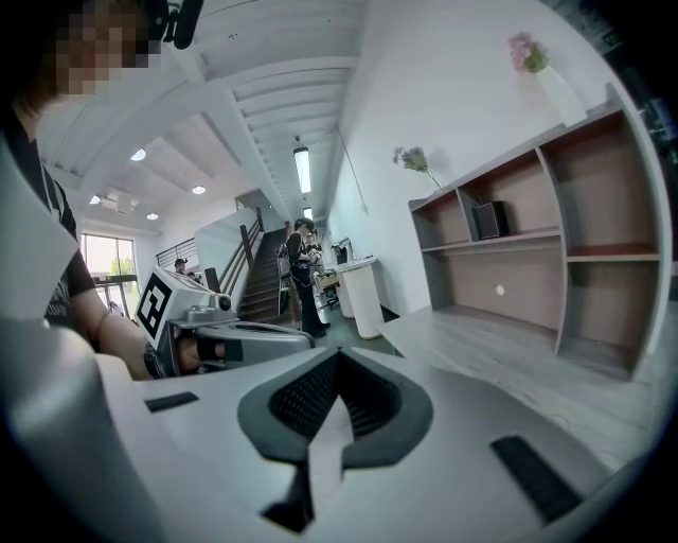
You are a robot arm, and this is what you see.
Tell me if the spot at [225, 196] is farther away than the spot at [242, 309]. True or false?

true

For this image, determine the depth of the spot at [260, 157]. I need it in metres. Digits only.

1.30

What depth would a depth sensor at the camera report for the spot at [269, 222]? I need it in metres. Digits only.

4.11

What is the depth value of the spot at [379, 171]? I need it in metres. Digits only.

0.86

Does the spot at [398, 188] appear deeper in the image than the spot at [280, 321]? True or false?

false

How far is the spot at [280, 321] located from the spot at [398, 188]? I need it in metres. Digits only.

1.92

